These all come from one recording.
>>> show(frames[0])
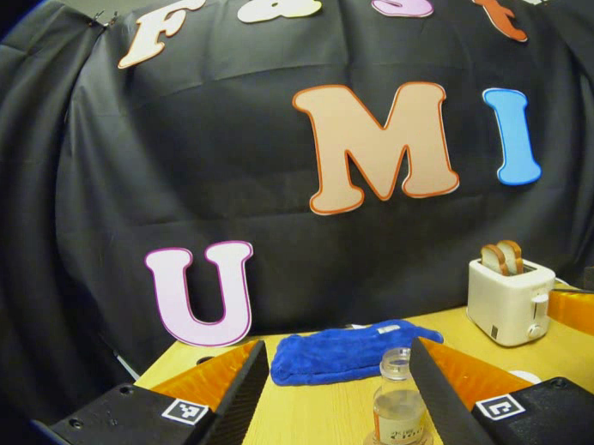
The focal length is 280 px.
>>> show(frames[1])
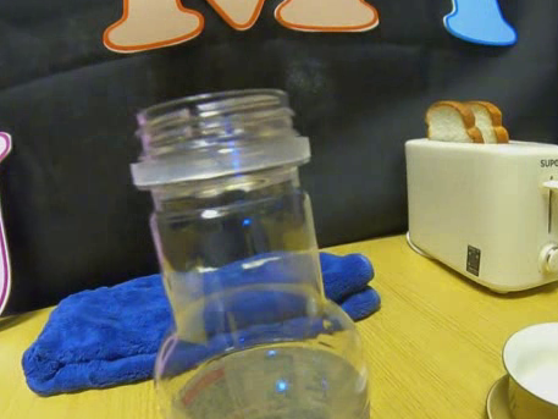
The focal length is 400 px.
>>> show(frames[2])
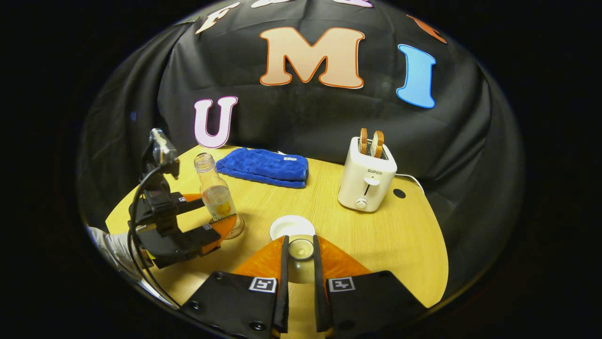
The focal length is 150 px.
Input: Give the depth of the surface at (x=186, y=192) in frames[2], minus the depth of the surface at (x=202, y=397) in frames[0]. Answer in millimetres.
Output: 376
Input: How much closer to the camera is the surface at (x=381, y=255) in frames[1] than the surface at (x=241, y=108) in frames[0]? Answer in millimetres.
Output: 94
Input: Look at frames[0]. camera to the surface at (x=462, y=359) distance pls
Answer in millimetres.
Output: 93
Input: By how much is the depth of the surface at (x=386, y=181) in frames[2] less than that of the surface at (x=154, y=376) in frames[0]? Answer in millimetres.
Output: 113
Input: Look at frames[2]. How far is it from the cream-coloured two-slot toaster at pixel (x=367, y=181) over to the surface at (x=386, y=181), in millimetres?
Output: 53
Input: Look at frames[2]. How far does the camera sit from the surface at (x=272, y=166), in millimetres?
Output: 545
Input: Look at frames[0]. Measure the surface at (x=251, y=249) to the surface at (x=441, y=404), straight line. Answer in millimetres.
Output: 553
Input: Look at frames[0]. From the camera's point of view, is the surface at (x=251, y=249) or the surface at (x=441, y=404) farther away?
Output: surface at (x=251, y=249)
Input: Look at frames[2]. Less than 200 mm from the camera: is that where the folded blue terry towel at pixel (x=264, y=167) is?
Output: No
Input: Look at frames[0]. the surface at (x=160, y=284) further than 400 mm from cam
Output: Yes
